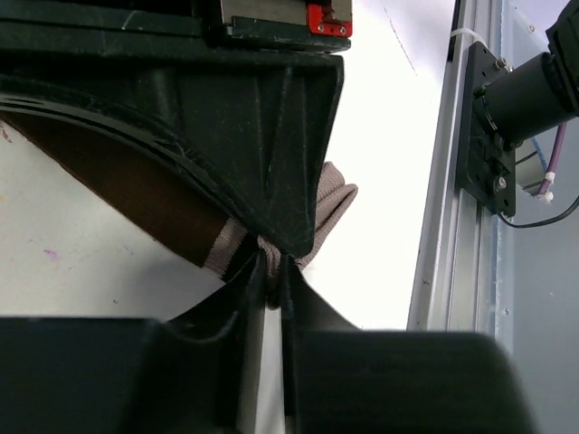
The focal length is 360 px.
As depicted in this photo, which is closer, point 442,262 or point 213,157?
point 213,157

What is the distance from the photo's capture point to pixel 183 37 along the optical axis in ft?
0.270

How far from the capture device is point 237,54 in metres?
0.092

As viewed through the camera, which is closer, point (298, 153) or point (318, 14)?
point (318, 14)

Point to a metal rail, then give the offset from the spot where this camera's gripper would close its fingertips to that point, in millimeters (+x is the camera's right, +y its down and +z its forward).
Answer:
(443, 180), offset (131, -49, 135)

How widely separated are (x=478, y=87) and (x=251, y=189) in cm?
31.8

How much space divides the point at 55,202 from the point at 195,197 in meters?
0.056

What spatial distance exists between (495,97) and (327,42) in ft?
0.909

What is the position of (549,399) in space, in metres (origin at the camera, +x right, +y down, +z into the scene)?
(0.201, 0.138, 0.269)

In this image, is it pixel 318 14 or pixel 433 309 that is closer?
pixel 318 14

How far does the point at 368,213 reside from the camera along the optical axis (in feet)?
0.749

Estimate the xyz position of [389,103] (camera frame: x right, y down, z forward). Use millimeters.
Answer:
(79, -91, 277)

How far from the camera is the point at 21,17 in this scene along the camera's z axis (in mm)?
63

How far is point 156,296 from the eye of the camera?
5.81 inches

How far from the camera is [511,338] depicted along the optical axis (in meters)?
0.262

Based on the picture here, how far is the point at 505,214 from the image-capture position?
30.3 cm

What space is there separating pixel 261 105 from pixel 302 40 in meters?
0.022

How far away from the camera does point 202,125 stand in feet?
0.324
